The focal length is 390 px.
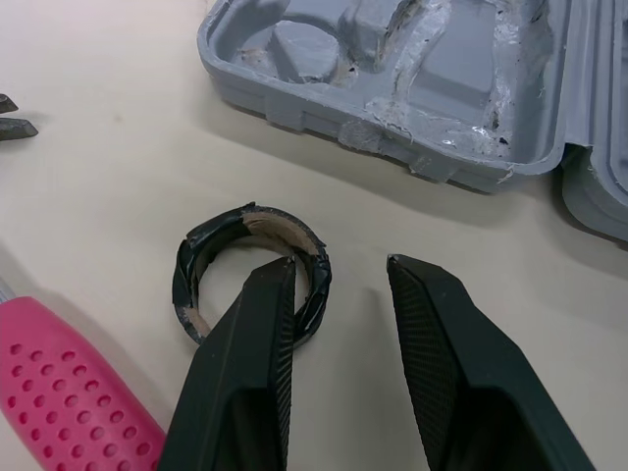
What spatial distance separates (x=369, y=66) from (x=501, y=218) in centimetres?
6.9

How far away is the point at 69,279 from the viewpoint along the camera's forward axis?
10.7 cm

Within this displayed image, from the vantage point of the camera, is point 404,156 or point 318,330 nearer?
point 318,330

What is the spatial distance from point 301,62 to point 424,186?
5.8 cm

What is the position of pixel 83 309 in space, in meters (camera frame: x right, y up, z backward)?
(-0.062, -0.020, -0.104)

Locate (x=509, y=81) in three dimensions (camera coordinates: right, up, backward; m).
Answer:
(0.072, 0.057, -0.139)

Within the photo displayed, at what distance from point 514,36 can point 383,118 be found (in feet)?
0.26

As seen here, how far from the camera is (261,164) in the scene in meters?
0.13

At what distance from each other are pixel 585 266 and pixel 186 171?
5.18 inches

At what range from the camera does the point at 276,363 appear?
6.1 centimetres

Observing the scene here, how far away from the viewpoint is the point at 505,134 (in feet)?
0.42

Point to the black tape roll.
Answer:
(250, 271)

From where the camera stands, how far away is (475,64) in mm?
139

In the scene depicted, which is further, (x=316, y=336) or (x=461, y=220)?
(x=461, y=220)

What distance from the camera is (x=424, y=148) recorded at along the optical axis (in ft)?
0.37

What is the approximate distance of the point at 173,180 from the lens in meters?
0.12

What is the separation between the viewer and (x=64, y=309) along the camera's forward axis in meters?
0.10

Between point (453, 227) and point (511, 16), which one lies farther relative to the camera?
point (511, 16)
